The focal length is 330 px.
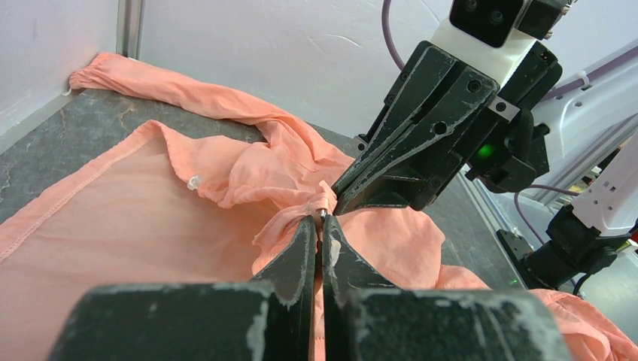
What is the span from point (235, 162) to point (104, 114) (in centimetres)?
19.8

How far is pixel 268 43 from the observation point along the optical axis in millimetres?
591

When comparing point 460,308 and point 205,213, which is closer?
point 460,308

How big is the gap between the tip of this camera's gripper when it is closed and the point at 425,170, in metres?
0.107

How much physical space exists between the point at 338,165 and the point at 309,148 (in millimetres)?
61

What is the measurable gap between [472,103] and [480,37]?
4.5 cm

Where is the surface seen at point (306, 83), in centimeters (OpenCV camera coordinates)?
(-3.5, -19.2, 64.1)

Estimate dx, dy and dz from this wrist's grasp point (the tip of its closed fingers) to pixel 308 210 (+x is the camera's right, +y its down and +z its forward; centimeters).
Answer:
(-0.5, -0.5, 0.4)

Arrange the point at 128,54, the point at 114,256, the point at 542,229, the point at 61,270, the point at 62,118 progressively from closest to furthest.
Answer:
the point at 61,270
the point at 114,256
the point at 62,118
the point at 128,54
the point at 542,229

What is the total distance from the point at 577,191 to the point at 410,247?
0.634 meters

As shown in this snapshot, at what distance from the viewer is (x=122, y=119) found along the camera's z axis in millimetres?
426

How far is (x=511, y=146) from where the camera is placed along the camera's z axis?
0.297 metres

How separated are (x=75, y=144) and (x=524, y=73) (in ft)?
1.491

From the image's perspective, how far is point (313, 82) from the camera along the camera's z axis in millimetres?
641

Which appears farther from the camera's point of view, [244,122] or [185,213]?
[244,122]

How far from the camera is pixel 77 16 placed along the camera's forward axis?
423mm

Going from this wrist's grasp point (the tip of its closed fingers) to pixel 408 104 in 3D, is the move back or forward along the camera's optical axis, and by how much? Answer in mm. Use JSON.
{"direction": "forward", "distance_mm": 55}

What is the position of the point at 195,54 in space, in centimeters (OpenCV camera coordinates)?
(-23.5, -23.3, 59.3)

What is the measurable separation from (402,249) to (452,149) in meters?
0.242

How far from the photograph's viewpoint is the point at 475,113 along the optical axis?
0.661ft

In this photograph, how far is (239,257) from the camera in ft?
1.116

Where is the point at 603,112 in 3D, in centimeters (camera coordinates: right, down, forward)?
(26.9, -6.6, 31.0)

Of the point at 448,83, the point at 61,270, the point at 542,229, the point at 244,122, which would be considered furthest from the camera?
the point at 542,229

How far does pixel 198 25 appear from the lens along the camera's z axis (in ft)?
1.853

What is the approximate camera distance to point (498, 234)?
617 mm

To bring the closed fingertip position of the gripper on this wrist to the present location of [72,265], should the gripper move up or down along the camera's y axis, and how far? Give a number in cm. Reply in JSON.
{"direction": "down", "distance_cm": 5.1}

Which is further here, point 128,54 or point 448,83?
point 128,54
